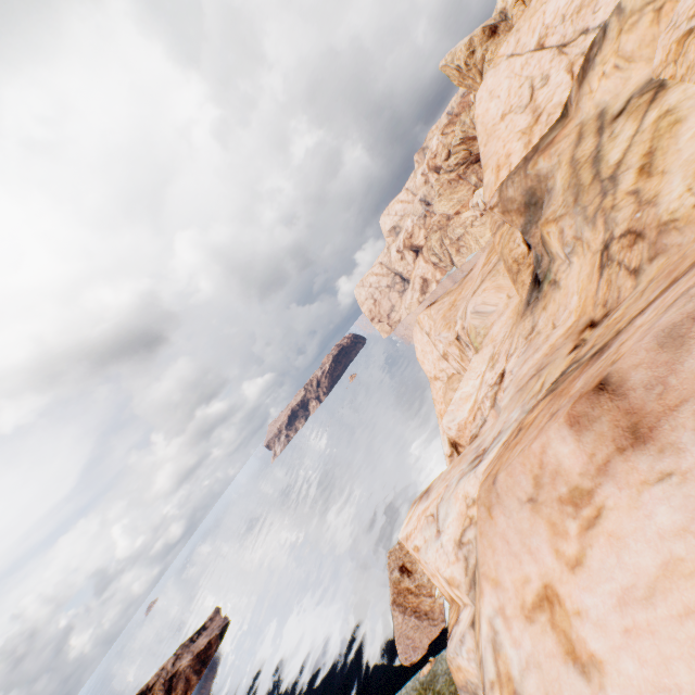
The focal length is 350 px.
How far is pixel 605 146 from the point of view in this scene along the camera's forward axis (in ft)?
32.7

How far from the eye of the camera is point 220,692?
64.9m

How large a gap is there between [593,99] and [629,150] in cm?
383

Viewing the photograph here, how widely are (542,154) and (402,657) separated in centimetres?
4299

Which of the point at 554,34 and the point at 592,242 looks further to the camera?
the point at 554,34

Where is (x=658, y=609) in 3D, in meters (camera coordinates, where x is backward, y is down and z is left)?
(-2.33, 1.76, -2.09)

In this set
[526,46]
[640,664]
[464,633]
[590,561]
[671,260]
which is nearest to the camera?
[640,664]

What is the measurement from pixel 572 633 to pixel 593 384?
2.24 m

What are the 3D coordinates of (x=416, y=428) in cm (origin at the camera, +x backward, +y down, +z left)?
(-6888, 1603, -1367)

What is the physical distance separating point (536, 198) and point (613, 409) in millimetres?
13029

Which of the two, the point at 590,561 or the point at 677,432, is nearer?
the point at 677,432

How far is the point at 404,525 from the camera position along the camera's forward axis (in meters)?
12.1

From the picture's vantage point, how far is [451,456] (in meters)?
18.1

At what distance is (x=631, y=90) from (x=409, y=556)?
46.2 meters

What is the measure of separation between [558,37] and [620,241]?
62.8 ft

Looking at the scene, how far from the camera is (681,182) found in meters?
6.74

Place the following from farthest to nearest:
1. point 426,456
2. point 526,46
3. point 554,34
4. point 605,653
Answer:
point 426,456
point 526,46
point 554,34
point 605,653

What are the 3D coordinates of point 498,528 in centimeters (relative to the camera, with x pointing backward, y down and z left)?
(-416, 216, -181)

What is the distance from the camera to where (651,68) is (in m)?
9.78

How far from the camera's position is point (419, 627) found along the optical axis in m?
34.6

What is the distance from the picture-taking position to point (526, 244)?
16.5 meters

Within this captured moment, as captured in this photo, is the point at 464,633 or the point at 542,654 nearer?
the point at 542,654

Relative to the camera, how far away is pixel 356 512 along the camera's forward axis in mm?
66688
